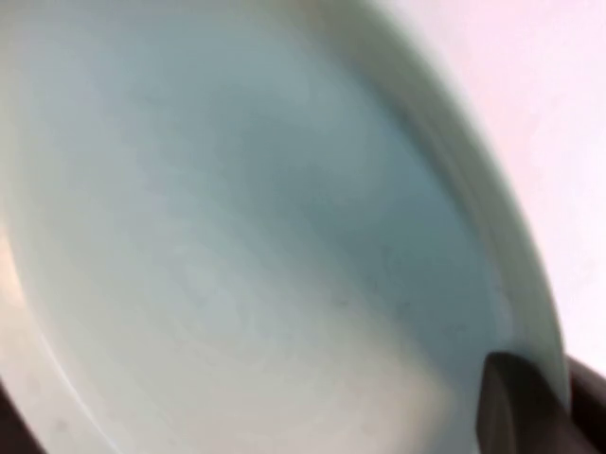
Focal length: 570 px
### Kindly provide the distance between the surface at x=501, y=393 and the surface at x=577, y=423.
0.5 inches

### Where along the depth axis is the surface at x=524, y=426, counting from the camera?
Close to 3.4 inches.

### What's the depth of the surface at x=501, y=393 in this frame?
I'd say 3.9 inches.

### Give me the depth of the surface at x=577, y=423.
Looks like 3.7 inches.

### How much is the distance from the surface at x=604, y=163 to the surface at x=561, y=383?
I'd say 7.1 inches.

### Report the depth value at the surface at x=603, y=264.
Estimated at 10.4 inches.

